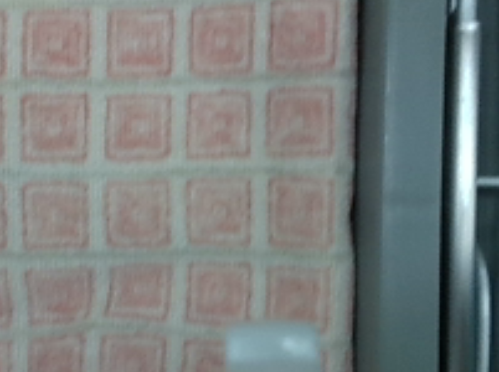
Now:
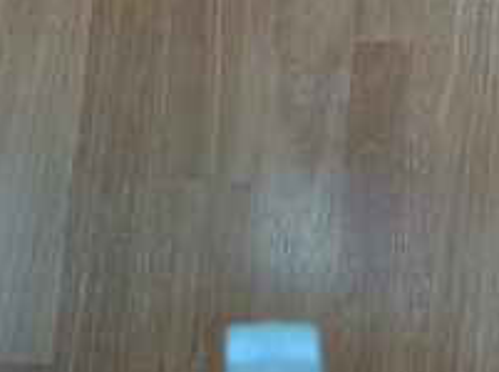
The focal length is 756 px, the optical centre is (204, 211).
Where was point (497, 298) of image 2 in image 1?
out of view
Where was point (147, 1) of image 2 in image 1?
out of view
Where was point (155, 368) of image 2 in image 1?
out of view
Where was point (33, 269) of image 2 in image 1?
out of view
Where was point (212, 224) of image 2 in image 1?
out of view
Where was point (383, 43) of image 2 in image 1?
out of view
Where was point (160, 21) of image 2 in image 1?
out of view
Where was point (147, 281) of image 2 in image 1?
out of view
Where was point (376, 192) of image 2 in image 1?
out of view
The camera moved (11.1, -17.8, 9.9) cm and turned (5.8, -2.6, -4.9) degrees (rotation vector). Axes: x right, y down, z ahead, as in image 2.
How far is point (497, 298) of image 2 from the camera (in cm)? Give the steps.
In image 1: out of view, so can't triangulate
Depth by eye ~ 22.4 cm
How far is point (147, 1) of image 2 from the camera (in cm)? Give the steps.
In image 1: out of view, so can't triangulate
Depth by eye ~ 23.5 cm
